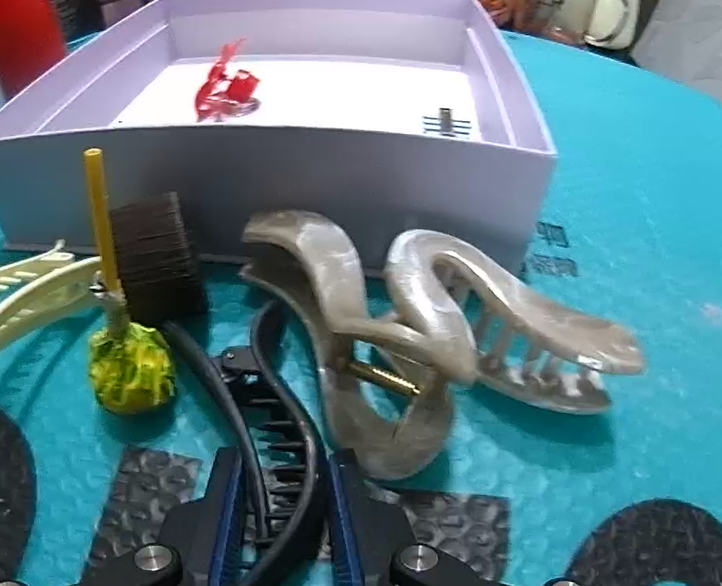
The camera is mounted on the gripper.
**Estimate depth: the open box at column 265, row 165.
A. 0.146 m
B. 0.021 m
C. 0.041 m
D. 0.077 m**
A.

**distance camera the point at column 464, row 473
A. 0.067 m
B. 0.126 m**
B.

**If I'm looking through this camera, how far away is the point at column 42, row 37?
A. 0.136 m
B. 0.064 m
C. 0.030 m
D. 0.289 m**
D.

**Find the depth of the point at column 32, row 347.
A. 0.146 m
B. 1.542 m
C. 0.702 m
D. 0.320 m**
A.

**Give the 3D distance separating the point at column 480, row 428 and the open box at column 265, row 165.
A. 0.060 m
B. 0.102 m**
B.

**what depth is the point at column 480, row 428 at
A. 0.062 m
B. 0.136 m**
B.

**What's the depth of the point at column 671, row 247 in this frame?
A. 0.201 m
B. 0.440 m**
A.

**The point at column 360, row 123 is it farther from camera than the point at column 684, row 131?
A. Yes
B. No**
B.

